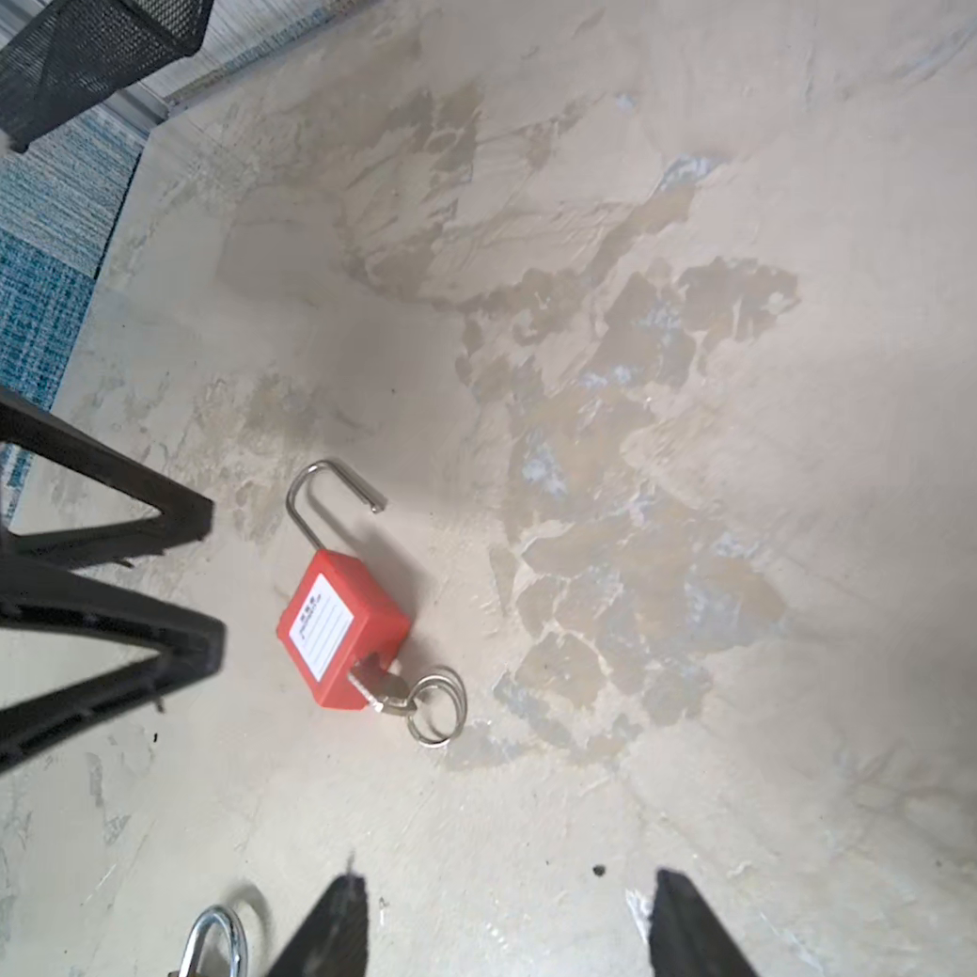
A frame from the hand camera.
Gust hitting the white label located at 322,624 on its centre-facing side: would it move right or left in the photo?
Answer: Left
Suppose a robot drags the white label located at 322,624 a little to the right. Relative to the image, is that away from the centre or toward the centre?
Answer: Toward the centre
